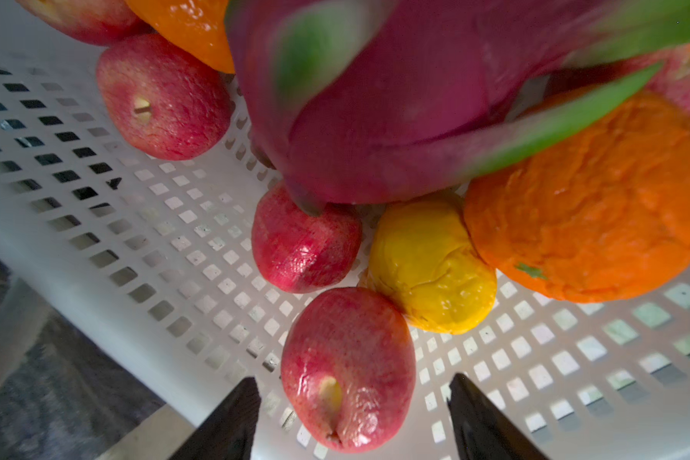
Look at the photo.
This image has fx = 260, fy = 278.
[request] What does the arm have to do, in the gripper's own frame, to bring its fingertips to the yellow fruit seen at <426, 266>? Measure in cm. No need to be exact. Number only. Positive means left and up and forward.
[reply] (-3, 3, 3)
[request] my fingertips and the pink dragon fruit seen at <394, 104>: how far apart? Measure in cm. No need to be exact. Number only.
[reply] 9
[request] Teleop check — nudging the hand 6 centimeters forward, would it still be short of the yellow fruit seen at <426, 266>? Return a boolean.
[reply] false
